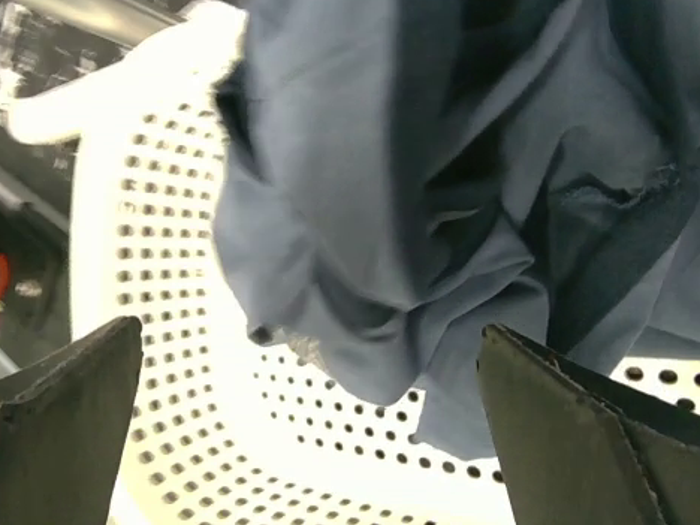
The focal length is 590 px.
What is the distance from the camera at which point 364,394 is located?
0.209 metres

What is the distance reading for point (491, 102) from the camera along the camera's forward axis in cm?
16.1

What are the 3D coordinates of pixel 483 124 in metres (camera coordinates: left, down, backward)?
(-0.037, -0.038, -0.164)

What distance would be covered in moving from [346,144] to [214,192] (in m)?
0.192

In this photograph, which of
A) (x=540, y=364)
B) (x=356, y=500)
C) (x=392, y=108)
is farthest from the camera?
(x=356, y=500)

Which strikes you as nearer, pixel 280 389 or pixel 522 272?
pixel 522 272

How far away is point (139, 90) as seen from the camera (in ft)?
0.867

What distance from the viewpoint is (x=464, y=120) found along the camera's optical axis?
159mm

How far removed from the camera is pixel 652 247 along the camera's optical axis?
7.24 inches

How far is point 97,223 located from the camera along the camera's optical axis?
0.913 feet

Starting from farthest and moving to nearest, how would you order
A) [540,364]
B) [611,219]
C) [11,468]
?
[611,219] > [540,364] > [11,468]

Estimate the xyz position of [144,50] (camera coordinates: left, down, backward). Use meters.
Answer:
(0.091, -0.094, -0.253)

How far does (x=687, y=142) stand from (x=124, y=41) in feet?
0.765

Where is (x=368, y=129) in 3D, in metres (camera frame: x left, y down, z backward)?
(-0.005, -0.033, -0.146)

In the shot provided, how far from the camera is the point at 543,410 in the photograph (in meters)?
0.110

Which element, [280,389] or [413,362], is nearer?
[413,362]

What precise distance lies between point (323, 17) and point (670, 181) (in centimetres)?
11.3

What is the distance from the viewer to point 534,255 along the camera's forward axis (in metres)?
0.202

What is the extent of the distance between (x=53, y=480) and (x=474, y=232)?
0.141m

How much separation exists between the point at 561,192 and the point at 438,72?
0.247ft

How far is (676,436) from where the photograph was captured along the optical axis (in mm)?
78

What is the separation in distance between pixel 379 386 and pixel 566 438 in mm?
107
